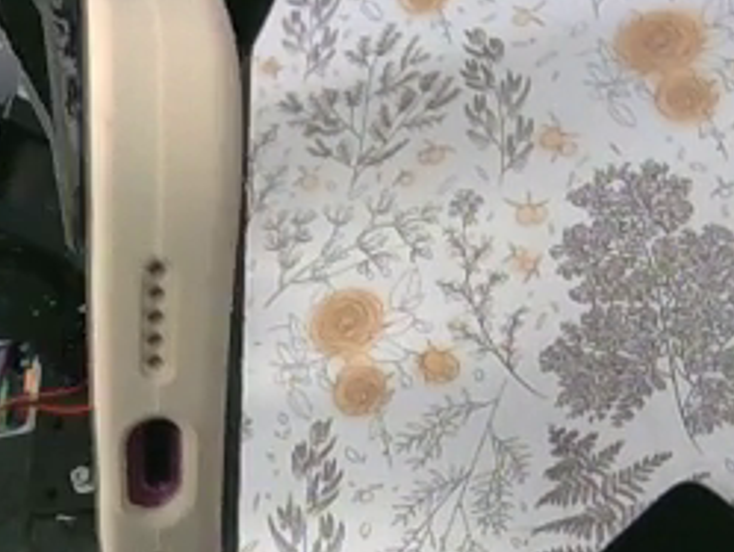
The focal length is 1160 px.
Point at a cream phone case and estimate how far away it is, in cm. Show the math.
Location: (157, 33)
Endpoints: (89, 216), (237, 212)
Size in the image = sqrt((237 - 89)^2 + (216 - 212)^2) = 148 px
True size: about 1.2 cm
Depth = focal length * true size / size in the image = 1160 * 1.2 / 148 = 9.4 cm
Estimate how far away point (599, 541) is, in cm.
49.0
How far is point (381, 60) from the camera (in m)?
0.654
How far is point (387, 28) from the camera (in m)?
0.664
